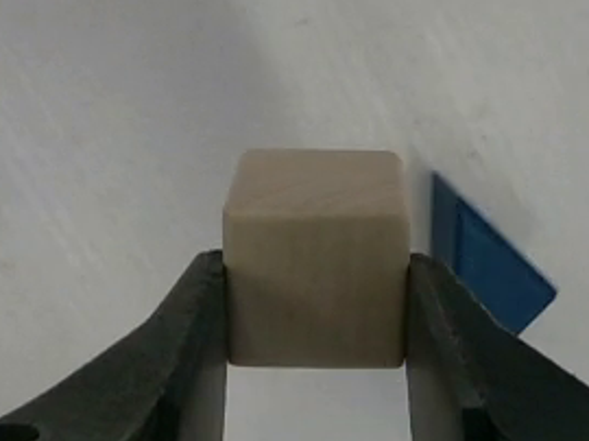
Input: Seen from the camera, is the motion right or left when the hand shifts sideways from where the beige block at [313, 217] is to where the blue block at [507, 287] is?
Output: Right.
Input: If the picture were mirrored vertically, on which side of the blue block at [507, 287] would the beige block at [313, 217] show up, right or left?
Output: Left.
